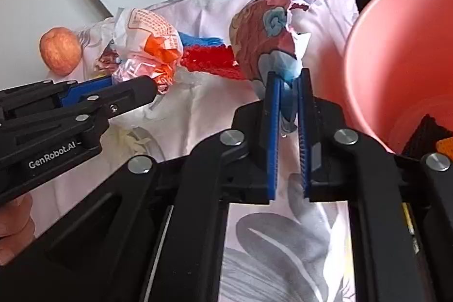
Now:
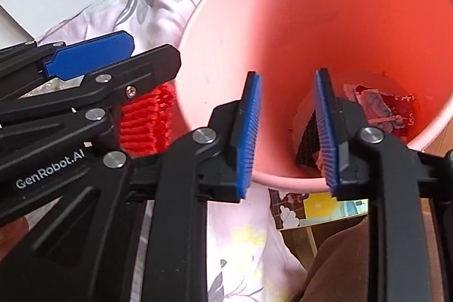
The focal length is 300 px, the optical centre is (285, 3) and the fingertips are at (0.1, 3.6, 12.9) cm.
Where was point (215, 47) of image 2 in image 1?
[365, 56]
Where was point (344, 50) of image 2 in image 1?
[452, 76]
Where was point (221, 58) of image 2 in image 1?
[366, 68]
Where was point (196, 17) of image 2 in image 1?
[359, 26]
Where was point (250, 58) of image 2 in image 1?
[380, 70]
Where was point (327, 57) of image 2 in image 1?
[433, 79]
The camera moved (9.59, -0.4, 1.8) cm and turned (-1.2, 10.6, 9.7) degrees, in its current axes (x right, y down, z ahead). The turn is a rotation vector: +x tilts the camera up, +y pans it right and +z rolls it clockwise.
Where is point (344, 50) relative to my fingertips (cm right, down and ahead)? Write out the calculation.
Match in image 1: (452, 76)
Lens distortion: too large to triangulate
Estimated depth ≈ 37.9 cm
Right of the camera ≈ 7.6 cm
Down from the camera ≈ 6.2 cm
From the fingertips = (right, down, depth) - fingertips = (7.6, 6.2, 37.9) - (0.1, 3.6, 12.9) = (7.5, 2.6, 25.0) cm
Between the fingers? no
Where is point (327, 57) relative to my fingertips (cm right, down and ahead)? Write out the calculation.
Match in image 1: (433, 79)
Lens distortion: too large to triangulate
Estimated depth ≈ 38.9 cm
Right of the camera ≈ 5.5 cm
Down from the camera ≈ 7.2 cm
From the fingertips = (right, down, depth) - fingertips = (5.5, 7.2, 38.9) - (0.1, 3.6, 12.9) = (5.4, 3.6, 26.0) cm
Between the fingers? no
